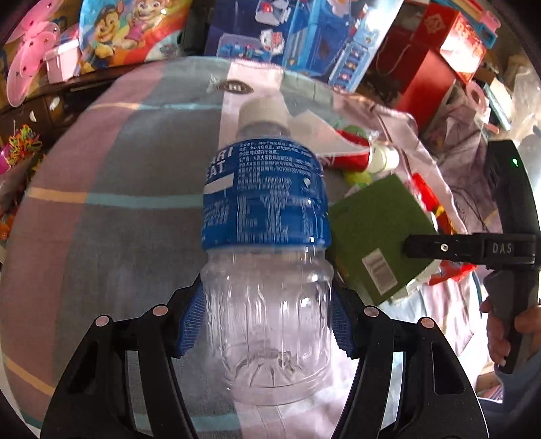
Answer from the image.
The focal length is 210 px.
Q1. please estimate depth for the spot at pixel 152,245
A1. 17.2cm or so.

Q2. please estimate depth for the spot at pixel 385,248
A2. 14.9cm or so.

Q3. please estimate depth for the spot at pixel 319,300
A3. 9.1cm or so.

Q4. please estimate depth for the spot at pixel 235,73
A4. 39.9cm or so.

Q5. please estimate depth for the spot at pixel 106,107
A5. 25.3cm or so.

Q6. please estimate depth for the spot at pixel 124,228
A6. 17.1cm or so.

